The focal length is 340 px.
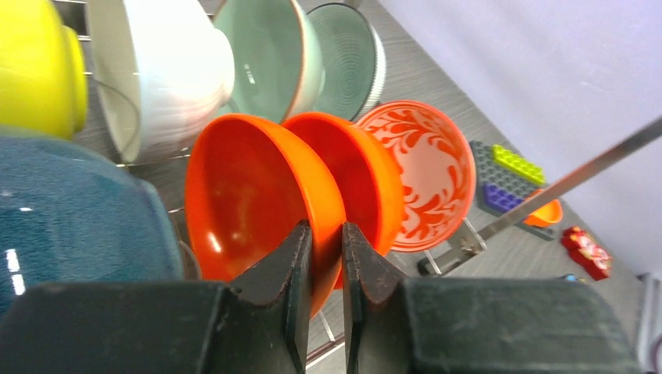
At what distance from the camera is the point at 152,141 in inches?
7.27

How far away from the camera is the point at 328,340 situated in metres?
0.259

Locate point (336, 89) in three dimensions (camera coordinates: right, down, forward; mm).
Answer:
(5, -88, 295)

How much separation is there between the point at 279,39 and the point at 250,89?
47 millimetres

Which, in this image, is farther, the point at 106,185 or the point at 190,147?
the point at 190,147

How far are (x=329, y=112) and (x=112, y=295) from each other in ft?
0.907

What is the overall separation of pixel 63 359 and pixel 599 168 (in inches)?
10.37

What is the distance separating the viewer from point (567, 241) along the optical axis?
0.474 metres

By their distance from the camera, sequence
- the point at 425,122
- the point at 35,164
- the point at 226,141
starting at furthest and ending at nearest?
the point at 425,122, the point at 226,141, the point at 35,164

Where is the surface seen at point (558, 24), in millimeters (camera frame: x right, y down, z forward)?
(342, -248, 500)

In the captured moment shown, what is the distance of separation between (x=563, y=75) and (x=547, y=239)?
260mm

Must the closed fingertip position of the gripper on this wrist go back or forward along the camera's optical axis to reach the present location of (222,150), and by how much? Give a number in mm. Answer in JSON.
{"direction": "forward", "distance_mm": 27}

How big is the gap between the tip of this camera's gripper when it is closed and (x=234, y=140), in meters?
0.067

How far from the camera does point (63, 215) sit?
3.77 inches

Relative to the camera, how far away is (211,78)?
7.73 inches

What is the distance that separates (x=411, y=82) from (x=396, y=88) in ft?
0.155

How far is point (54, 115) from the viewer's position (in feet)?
0.511

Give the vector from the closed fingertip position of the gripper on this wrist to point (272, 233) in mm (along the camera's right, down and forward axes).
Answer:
(-31, 7, 41)

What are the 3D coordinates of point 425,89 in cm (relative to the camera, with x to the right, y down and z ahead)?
(15.6, -16.4, 55.2)

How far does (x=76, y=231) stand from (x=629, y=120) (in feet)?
2.121

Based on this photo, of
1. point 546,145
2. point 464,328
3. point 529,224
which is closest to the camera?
point 464,328

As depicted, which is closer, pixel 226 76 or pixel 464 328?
pixel 464 328

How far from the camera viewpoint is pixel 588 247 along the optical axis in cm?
46.9

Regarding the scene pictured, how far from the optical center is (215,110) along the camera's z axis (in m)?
0.212

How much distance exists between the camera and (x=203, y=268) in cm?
18.8

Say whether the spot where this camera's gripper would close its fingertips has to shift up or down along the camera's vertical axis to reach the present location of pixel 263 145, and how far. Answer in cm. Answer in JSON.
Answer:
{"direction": "up", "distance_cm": 4.0}

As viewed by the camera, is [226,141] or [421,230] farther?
[421,230]
